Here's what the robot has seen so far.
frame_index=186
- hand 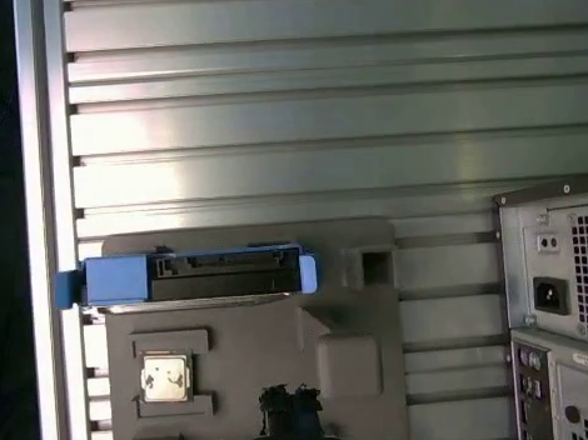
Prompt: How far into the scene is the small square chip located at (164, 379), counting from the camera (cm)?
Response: 33.9

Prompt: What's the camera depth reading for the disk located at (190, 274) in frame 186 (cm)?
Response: 21.4

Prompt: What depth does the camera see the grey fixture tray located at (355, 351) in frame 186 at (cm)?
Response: 23.0

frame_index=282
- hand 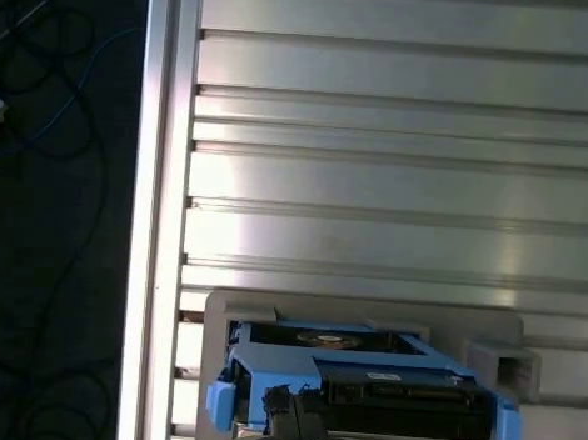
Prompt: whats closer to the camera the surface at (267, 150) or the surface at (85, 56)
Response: surface at (267, 150)

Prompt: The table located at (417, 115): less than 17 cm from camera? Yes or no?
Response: no

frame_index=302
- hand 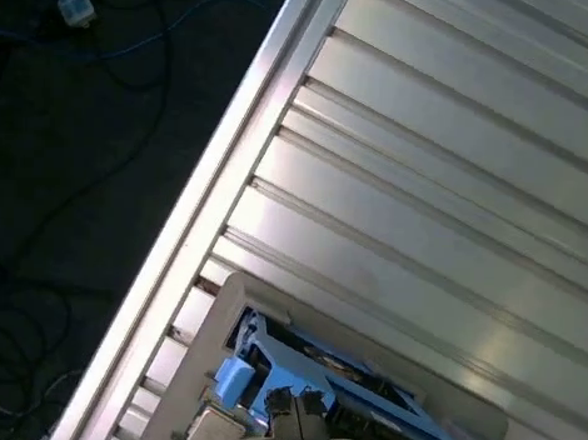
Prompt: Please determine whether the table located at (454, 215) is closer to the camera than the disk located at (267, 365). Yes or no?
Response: no

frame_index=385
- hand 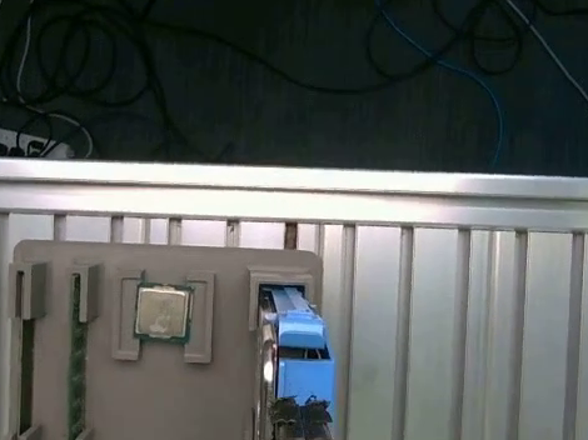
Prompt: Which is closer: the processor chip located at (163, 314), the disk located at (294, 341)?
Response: disk

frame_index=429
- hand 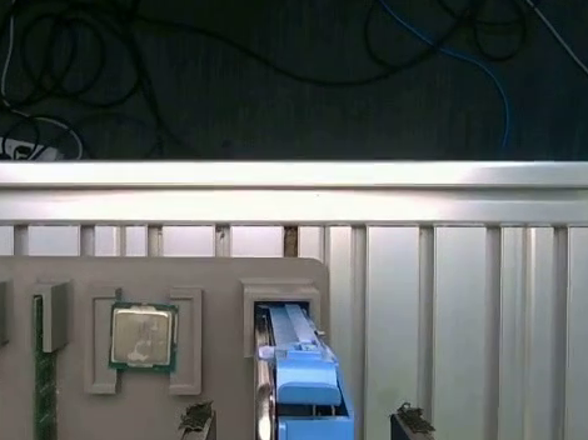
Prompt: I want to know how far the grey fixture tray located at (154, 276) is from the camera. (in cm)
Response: 27.5

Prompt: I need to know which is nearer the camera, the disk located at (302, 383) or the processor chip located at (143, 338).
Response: disk

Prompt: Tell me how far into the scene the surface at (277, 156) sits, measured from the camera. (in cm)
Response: 111.1

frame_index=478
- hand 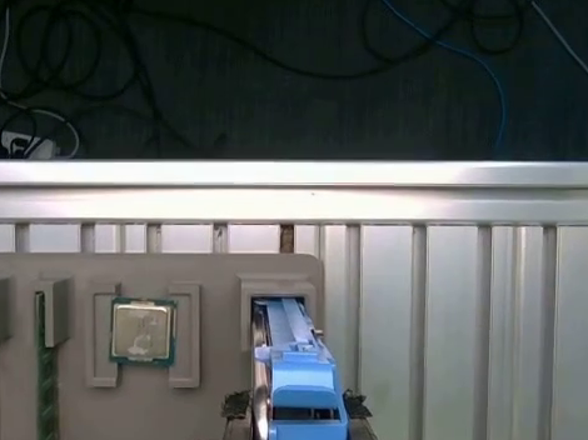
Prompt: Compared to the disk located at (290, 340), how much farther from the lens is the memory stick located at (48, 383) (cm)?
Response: 9.0

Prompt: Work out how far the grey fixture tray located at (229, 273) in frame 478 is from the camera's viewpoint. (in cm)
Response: 28.7

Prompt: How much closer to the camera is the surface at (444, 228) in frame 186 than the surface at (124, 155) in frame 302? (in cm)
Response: 75.1

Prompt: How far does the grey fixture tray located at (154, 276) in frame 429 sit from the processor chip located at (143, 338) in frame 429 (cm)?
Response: 3.5

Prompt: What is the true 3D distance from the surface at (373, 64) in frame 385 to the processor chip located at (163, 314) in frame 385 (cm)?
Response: 100.1

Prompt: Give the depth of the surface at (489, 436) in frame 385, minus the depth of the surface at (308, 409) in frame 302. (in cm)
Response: 20.0

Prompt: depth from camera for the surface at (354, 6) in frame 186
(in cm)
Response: 39.1

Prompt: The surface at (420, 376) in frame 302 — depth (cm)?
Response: 34.3

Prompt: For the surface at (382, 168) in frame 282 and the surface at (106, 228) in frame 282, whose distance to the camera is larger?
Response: surface at (106, 228) in frame 282

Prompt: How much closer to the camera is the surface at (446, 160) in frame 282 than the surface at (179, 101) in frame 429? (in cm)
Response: 73.9

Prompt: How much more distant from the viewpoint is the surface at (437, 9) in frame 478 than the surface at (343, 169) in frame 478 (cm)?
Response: 84.6

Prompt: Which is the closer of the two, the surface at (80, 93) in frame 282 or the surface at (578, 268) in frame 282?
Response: surface at (578, 268) in frame 282

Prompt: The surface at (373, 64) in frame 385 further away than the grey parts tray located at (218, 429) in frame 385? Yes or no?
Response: yes

